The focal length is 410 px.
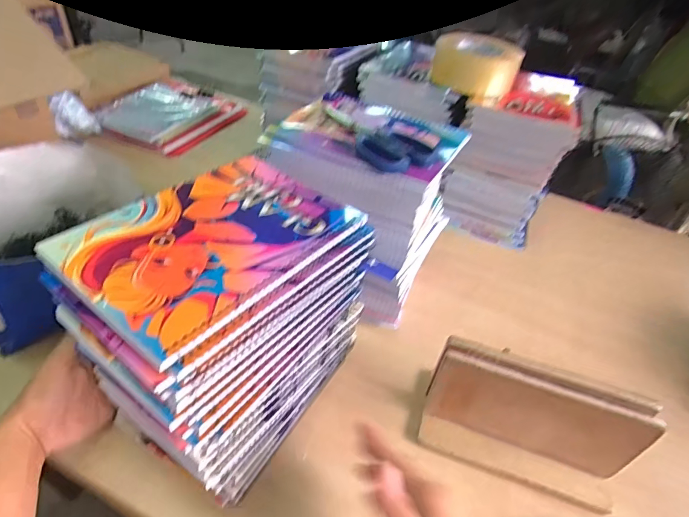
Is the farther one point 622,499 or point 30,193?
point 30,193

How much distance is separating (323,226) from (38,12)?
1359mm

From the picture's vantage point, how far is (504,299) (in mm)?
650

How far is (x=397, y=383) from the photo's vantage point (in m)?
0.496

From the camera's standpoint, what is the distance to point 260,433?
1.171ft

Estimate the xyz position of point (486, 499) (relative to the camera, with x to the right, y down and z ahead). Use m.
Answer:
(0.138, 0.236, 0.404)

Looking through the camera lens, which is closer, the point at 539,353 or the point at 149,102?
the point at 539,353

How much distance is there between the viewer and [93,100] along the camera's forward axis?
964 mm

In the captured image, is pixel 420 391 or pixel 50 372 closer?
pixel 50 372

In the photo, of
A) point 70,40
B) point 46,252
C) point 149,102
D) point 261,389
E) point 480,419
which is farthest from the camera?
point 70,40

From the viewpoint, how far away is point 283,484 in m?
0.396

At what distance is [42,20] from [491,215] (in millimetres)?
1342

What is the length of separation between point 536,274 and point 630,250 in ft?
0.842

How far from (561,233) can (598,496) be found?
1.702ft

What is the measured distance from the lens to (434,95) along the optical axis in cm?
63.7

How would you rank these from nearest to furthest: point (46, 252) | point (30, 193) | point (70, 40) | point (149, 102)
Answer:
point (46, 252) → point (30, 193) → point (149, 102) → point (70, 40)

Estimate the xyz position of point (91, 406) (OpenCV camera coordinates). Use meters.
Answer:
(-0.239, 0.140, 0.390)

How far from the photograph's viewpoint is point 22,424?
13.14 inches

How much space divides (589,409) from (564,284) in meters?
0.342

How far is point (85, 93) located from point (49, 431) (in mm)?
884

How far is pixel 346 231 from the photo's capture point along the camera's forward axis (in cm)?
32.7

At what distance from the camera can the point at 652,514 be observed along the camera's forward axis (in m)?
0.411

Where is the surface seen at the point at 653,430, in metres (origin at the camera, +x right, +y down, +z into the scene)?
(0.275, 0.153, 0.367)
